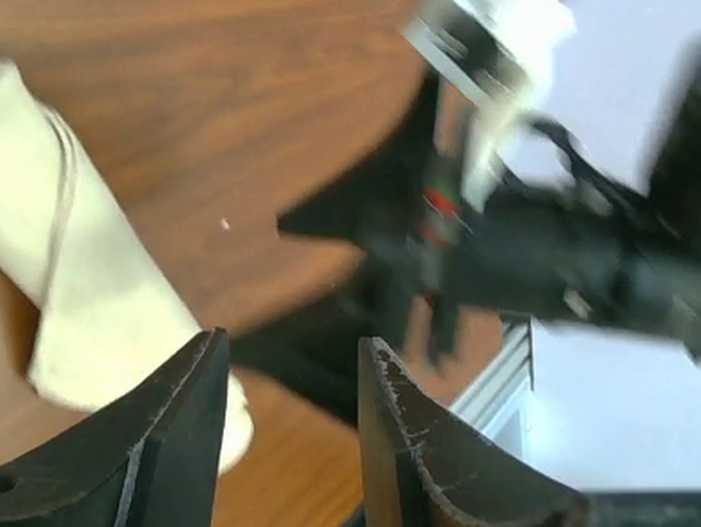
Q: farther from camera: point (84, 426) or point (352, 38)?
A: Point (352, 38)
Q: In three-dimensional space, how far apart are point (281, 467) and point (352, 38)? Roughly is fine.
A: ~321 millimetres
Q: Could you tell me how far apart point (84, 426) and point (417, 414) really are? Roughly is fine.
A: ~46 millimetres
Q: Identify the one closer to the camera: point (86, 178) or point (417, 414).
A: Point (417, 414)
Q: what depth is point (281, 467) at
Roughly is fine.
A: ~507 millimetres
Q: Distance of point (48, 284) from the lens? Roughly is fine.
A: ~313 millimetres
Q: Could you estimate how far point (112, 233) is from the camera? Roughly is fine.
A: ~333 millimetres
